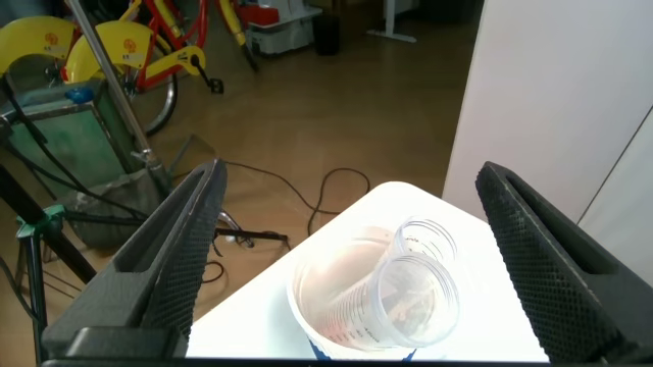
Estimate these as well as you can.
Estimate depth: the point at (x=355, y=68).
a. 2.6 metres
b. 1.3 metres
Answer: a.
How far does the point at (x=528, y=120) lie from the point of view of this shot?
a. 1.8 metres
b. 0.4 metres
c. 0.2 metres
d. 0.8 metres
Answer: d.
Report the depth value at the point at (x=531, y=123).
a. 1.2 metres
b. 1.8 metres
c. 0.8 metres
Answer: c.
